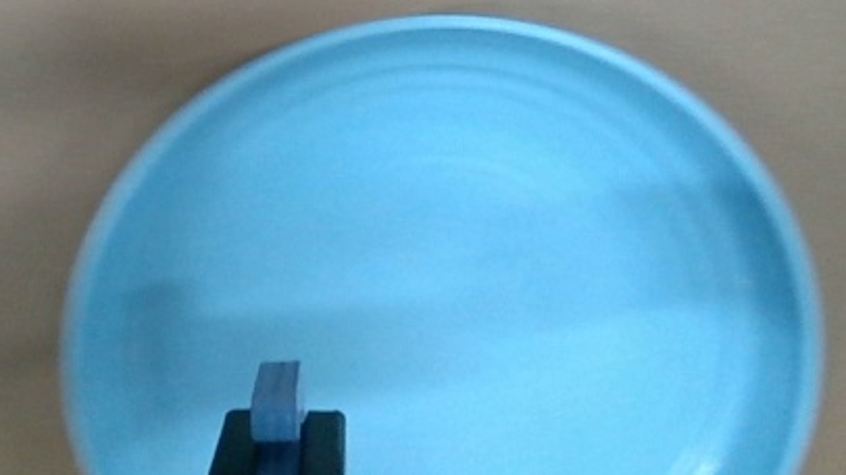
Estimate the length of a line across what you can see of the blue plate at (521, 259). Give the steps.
Real span ≈ 18.8 cm
Edge pixels: (88, 237), (819, 351)
Span in pixels = sqrt((819 - 88)^2 + (351 - 237)^2) = 740 px
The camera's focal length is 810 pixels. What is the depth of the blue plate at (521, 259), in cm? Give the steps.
Distance = focal length * real span / span in pixels = 810 * 18.8 / 740 = 20.6 cm
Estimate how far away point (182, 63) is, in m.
0.22
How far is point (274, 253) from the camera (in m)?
0.23
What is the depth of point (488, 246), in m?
0.22
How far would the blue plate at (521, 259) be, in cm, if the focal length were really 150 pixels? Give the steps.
Distance = focal length * real span / span in pixels = 150 * 18.8 / 740 = 3.8 cm
